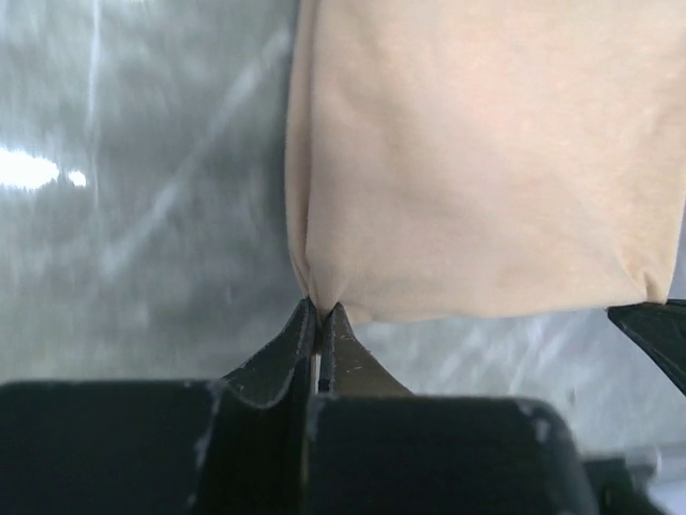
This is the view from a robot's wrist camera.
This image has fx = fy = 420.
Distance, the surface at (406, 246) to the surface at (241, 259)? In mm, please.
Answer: 73 mm
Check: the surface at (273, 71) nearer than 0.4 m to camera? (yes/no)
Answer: yes
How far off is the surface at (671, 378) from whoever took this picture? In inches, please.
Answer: 9.4 in
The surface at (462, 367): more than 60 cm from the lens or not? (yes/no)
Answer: no
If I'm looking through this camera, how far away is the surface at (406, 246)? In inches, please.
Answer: 7.5 in
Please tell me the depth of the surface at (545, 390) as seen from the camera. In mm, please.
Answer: 336 mm
